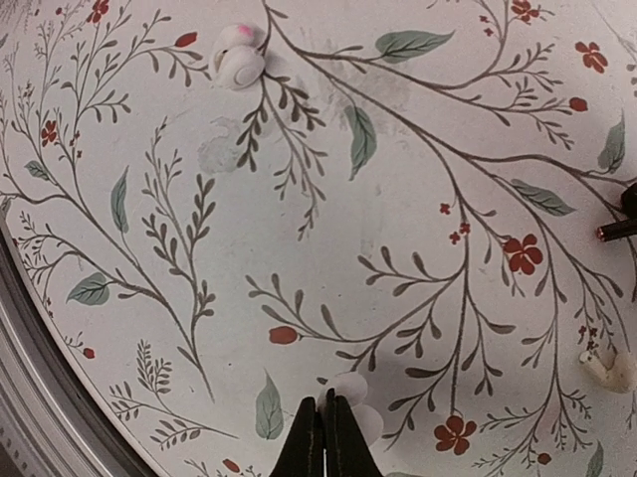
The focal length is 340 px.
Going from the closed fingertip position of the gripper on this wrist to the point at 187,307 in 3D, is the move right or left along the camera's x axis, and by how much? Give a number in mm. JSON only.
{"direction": "left", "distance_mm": 53}

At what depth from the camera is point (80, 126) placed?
0.446 ft

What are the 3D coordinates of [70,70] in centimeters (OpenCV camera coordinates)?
(-14.1, -9.4, 13.9)

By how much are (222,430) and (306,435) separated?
0.073 meters

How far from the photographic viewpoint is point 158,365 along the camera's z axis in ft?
0.418

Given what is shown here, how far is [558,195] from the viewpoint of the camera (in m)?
0.103

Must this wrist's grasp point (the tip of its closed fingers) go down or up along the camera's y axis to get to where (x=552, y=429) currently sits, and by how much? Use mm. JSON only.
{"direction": "down", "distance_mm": 28}

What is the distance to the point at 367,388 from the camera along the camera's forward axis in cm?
10.5

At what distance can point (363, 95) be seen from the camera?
0.115 m

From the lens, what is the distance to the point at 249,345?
0.397 feet

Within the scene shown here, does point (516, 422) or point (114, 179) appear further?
point (114, 179)

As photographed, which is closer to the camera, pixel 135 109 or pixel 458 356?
pixel 458 356

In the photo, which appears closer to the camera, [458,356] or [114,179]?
[458,356]

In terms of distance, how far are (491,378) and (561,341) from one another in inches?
1.25

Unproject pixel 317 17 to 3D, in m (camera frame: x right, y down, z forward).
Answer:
(-0.001, -0.089, 0.118)

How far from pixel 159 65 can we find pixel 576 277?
19.5 centimetres

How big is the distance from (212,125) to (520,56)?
126mm

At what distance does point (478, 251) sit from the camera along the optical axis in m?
0.109

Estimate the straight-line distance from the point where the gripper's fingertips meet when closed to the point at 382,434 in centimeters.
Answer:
3.8

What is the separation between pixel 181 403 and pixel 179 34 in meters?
0.165

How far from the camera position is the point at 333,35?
0.382 feet

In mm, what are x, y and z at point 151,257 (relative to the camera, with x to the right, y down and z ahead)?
(-69, 9, 128)

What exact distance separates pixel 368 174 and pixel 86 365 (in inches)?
6.37

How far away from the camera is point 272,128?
120 mm

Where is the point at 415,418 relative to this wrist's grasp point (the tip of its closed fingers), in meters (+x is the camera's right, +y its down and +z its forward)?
(0.034, 0.016, 0.018)
